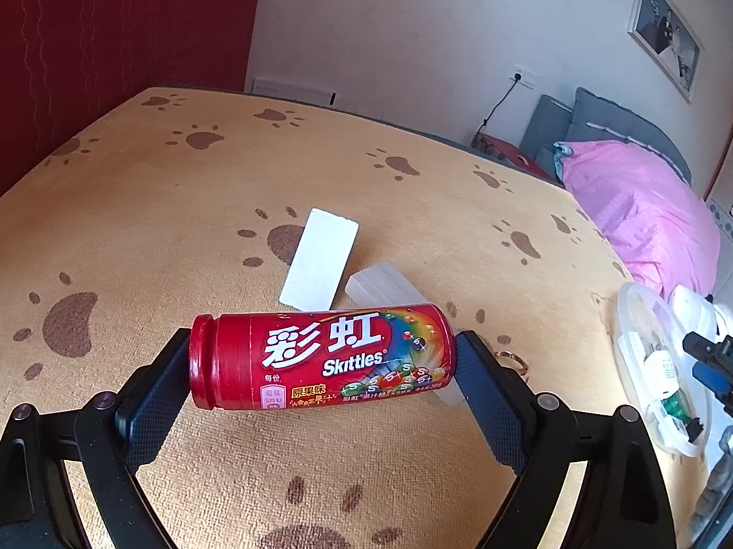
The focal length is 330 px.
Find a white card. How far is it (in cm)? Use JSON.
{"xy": [328, 235], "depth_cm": 19.0}
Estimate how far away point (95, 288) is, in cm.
15.8
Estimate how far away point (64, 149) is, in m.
0.25
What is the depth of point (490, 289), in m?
0.24
